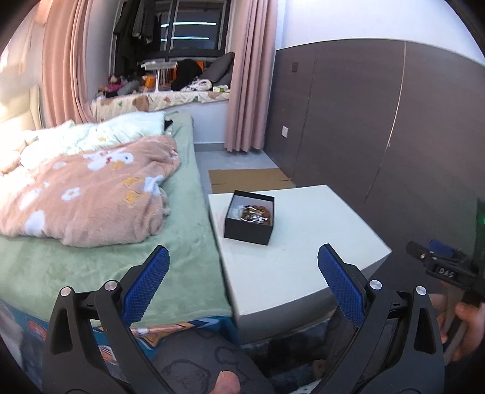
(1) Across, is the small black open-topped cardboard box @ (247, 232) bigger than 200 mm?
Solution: no
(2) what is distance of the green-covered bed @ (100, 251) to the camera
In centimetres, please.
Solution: 31.9 cm
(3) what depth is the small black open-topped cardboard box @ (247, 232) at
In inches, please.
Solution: 15.8 in
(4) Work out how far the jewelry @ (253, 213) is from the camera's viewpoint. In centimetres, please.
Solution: 45.7 cm
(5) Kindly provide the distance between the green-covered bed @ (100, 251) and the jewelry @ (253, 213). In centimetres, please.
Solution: 38.5 cm
